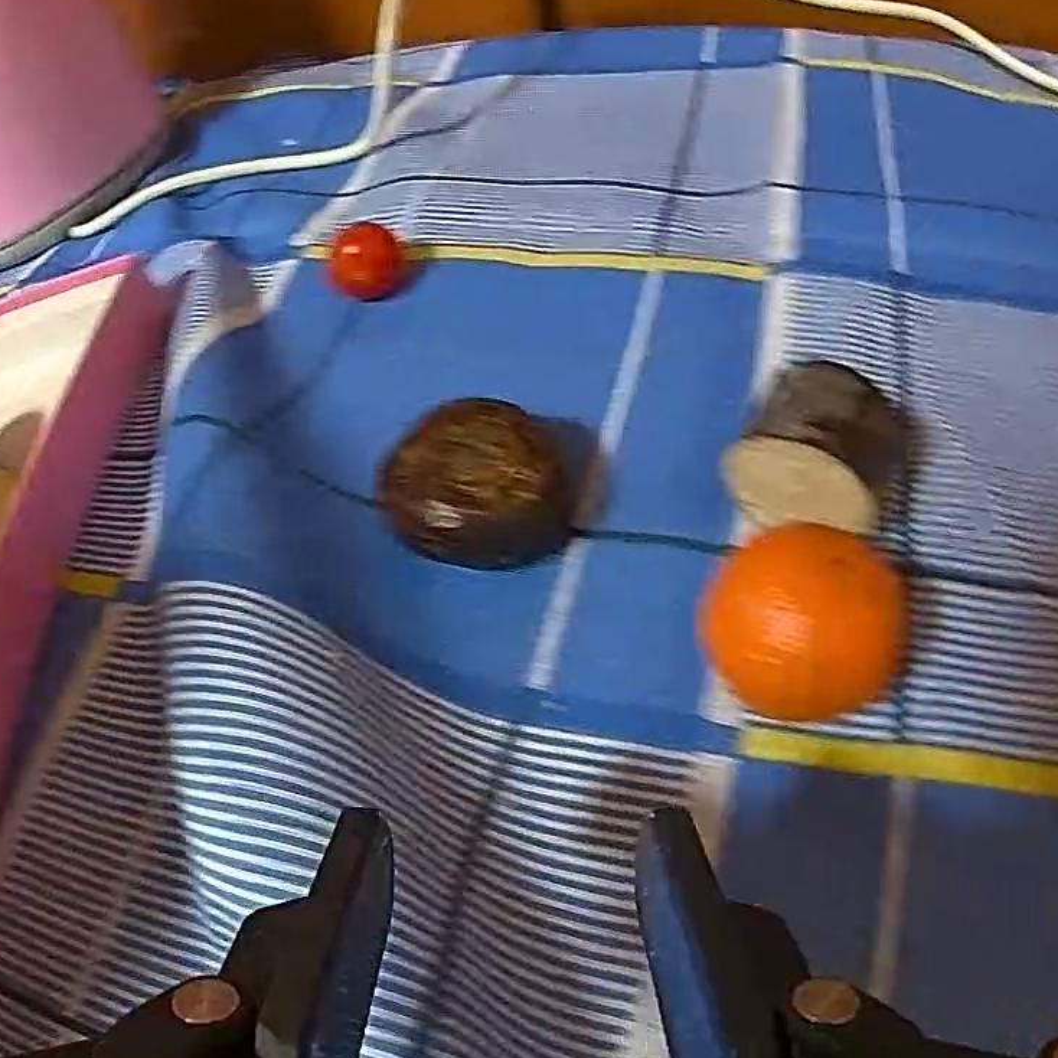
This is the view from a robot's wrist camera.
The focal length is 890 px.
### Relative to the loose orange at (x=805, y=617), does the tomato at (x=368, y=258) belong to the foreground or the background of the shot?
The background

### Suppose the image were accidentally flipped horizontally. Would the loose orange at (x=805, y=617) then show up to the left or right of the dark fruit at (x=477, y=485)?
Left

### Looking through the camera, which side of the tomato at (x=368, y=258) does the loose orange at (x=805, y=617) not sit on, left or right?
Left

### If I push the tomato at (x=368, y=258) from its left side, will it move toward the centre or away from the centre of the photo?
Toward the centre

